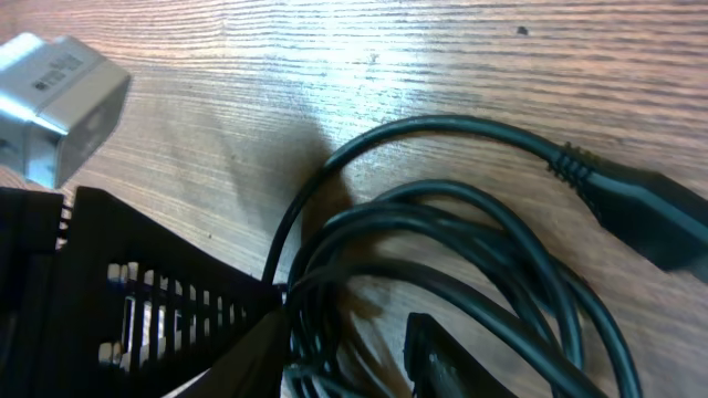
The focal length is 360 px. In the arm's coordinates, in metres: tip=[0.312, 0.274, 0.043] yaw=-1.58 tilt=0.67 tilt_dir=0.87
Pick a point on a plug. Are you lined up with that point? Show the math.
Plug: pixel (645, 208)
Where the gripper would land if lowered straight down: (415, 289)
Error right in the image ≈ 0.067 m
Error up in the image ≈ 0.033 m
Image right, in the arm's axes = (cos(yaw), sin(yaw)) = (cos(-1.58), sin(-1.58)) = (-0.009, -1.000)
Image up, in the arm's axes = (-sin(yaw), cos(yaw)) = (1.000, -0.009)
Move = error right × image right + error up × image up = 0.067 × (-0.009, -1.000) + 0.033 × (1.000, -0.009) = (0.032, -0.067) m
New position = tip + move = (0.312, 0.274) + (0.032, -0.067) = (0.344, 0.207) m
Length of the move = √(0.032² + (-0.067)²) = 0.074 m
Lined up (within 0.02 m)? 0.074 ≥ 0.02, so no
